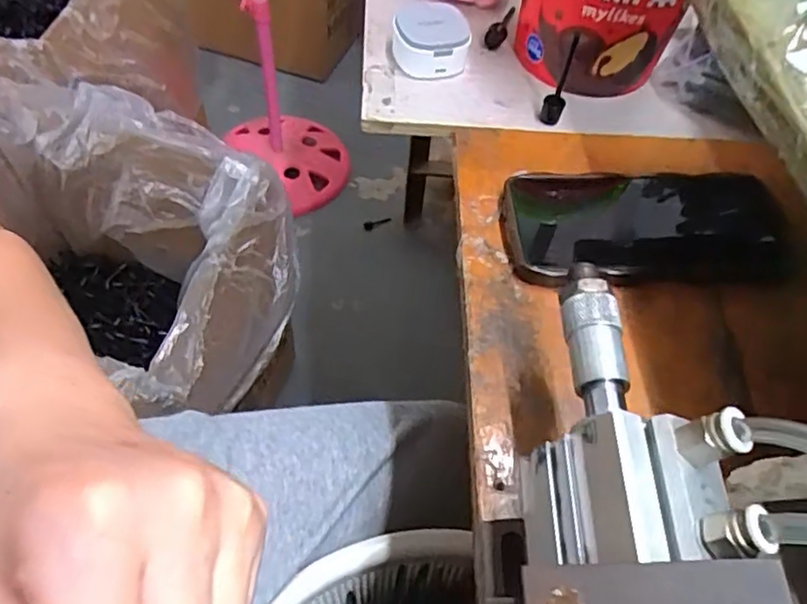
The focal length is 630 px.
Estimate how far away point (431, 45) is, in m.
0.448
